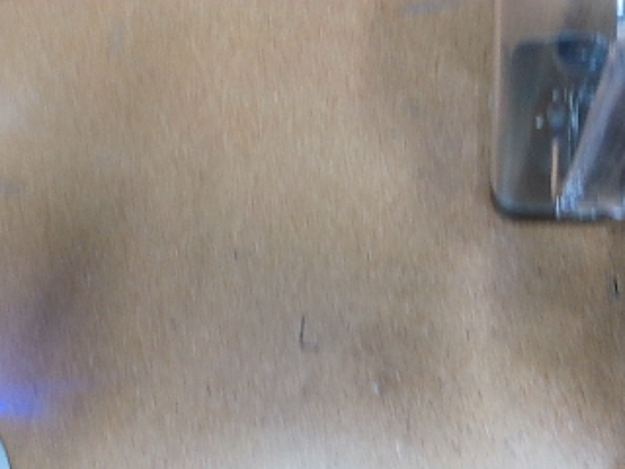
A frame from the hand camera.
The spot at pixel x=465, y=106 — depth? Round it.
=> about 42 centimeters
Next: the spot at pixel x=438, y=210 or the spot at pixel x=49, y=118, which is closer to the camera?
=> the spot at pixel x=438, y=210
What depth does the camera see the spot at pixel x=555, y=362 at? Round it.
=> about 36 centimeters
